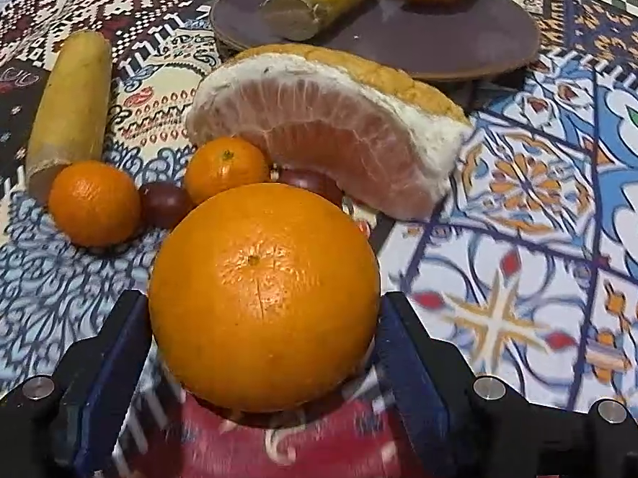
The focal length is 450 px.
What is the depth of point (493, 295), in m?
0.133
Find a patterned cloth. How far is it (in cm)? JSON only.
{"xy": [618, 239], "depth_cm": 13.2}
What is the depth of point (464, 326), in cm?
12.9
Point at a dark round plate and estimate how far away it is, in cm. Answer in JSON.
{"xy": [482, 34], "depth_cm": 22.0}
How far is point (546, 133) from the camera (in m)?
0.174
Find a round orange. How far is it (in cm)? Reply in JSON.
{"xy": [266, 282], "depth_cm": 10.0}
